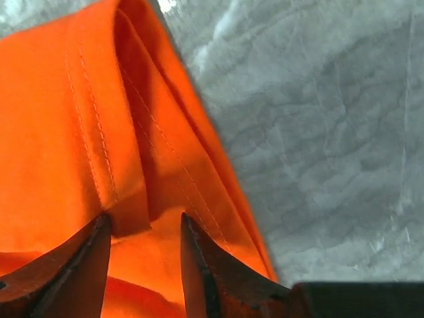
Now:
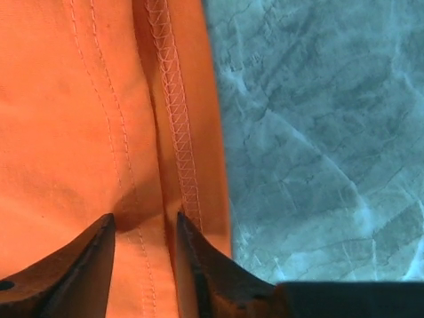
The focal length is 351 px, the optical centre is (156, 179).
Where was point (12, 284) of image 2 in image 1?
on the gripper
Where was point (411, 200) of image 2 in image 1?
out of view
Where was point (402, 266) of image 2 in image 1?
out of view
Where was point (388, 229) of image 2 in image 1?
out of view
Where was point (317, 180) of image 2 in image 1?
out of view
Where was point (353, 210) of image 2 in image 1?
out of view
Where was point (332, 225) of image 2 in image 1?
out of view
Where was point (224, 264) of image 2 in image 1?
on the gripper
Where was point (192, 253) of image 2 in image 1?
on the gripper
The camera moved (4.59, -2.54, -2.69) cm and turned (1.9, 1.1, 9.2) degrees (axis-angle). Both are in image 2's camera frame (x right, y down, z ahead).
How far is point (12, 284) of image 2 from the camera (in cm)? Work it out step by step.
Match in image 1: it moves with the camera, so can't triangulate
Depth by eye: about 7.6 cm
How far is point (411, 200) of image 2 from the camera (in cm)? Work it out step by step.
Match in image 1: out of view, so can't triangulate
Depth by eye: about 12.4 cm
